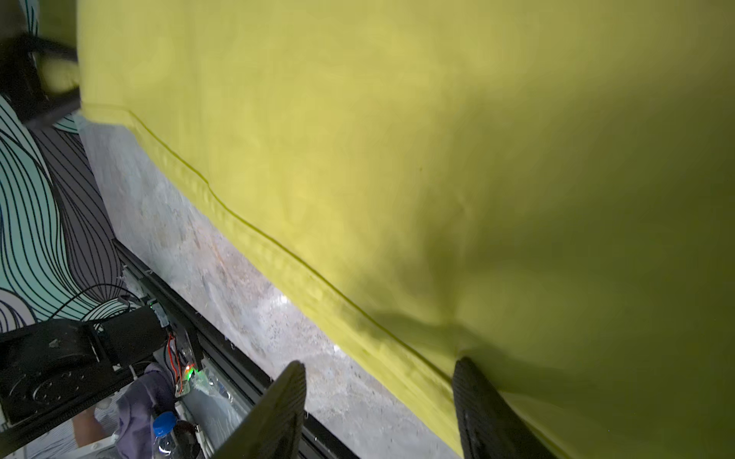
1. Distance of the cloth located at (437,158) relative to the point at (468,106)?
15 mm
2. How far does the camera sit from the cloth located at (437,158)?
79 mm
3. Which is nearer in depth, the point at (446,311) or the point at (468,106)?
the point at (468,106)
